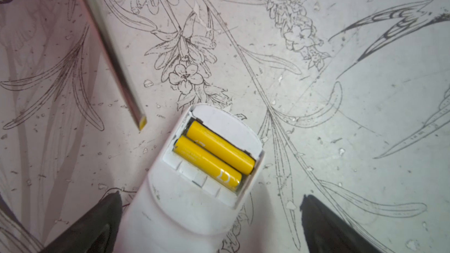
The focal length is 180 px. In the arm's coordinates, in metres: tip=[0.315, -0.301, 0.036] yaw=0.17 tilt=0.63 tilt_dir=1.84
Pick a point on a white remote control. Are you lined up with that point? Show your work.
White remote control: at (185, 213)
Where the gripper would land if it went straight down: (209, 200)
Error right in the image ~ -0.013 m
Error up in the image ~ -0.006 m
Image right, in the arm's axes = (cos(yaw), sin(yaw)) = (cos(0.17), sin(0.17)) = (0.986, 0.169)
Image up, in the arm's axes = (-sin(yaw), cos(yaw)) = (-0.169, 0.986)
Move = error right * image right + error up * image up = -0.013 * (0.986, 0.169) + (-0.006) * (-0.169, 0.986) = (-0.012, -0.008) m
Target = tip + move = (0.315, -0.301) + (-0.012, -0.008) = (0.303, -0.309) m
Length of the move = sqrt((-0.012)**2 + (-0.008)**2) = 0.014 m
Lined up (within 0.02 m)? 0.014 < 0.02, so yes
